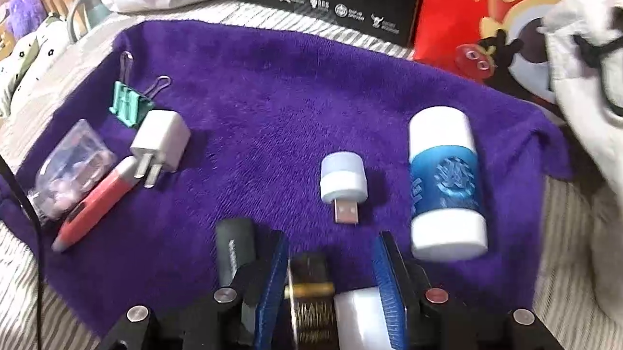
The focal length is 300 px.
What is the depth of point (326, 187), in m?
0.144
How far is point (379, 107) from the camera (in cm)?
18.5
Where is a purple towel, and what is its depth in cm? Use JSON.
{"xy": [267, 102], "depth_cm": 19.5}
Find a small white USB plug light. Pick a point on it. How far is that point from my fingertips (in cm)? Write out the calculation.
Where the fingertips would meet: pixel (333, 245), depth ≈ 12.9 cm
Small white USB plug light: pixel (342, 176), depth ≈ 14.3 cm
Ahead = object depth − fingertip depth = 14.3 − 12.9 = 1.4 cm
Right of the fingertips ≈ 0.4 cm
Down from the fingertips ≈ -3.1 cm
Distance = √(ahead² + right² + down²) = √(1.4² + 0.4² + (-3.1)²) = 3.4 cm
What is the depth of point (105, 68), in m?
0.188
